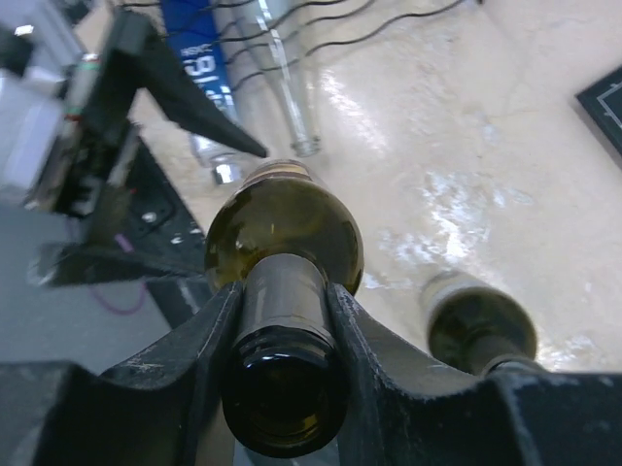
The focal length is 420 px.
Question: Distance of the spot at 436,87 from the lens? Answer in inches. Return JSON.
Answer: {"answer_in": 19.5}

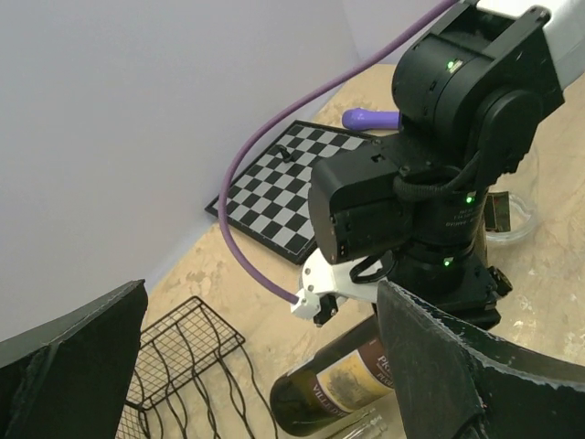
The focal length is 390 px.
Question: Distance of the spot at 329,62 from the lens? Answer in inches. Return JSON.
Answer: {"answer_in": 39.9}

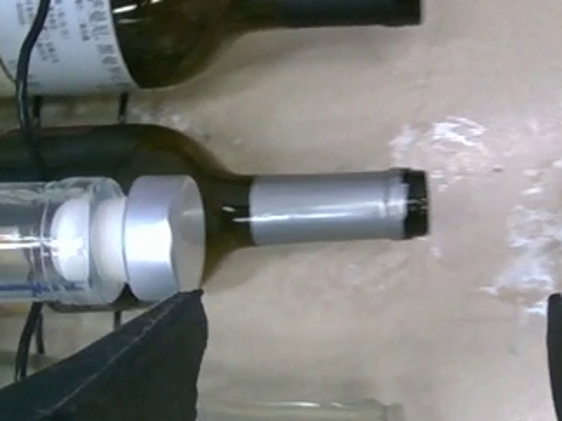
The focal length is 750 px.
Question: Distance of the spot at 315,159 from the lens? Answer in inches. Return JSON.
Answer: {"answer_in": 14.1}

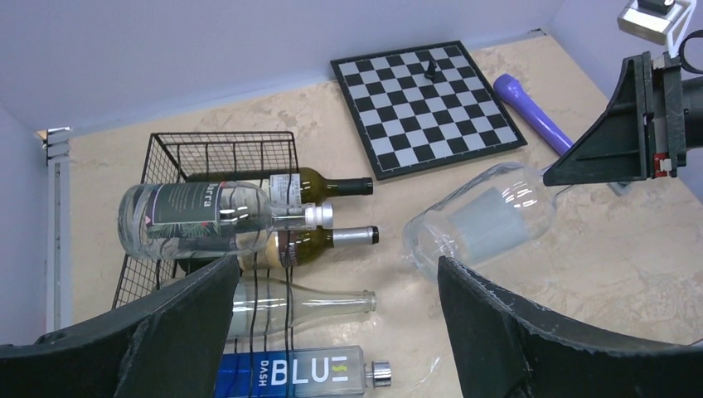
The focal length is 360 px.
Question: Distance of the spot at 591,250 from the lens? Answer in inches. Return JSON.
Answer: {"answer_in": 24.5}

